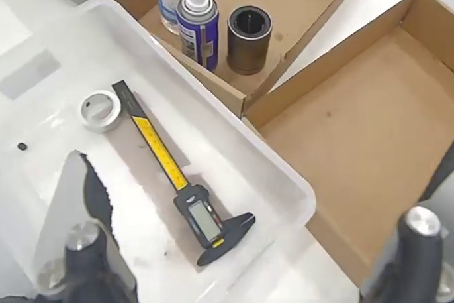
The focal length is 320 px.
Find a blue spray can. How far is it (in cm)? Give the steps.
Pixel: (198, 15)
Edges: (179, 27), (218, 27)
Apparent span = 218 - 179 = 39 px
True span ≈ 4.1 cm
Distance from the camera = focal length · true span / apparent span = 320 · 4.1 / 39 = 33.6 cm
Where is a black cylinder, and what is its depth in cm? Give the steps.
Pixel: (251, 25)
Edges: (248, 74), (250, 5)
Apparent span = √((250 - 248)² + (74 - 5)²) = 69 px
True span ≈ 8.1 cm
Distance from the camera = focal length · true span / apparent span = 320 · 8.1 / 69 = 37.6 cm
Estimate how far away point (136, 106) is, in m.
0.369
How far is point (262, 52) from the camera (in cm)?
37.3
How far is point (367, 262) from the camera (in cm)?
27.2
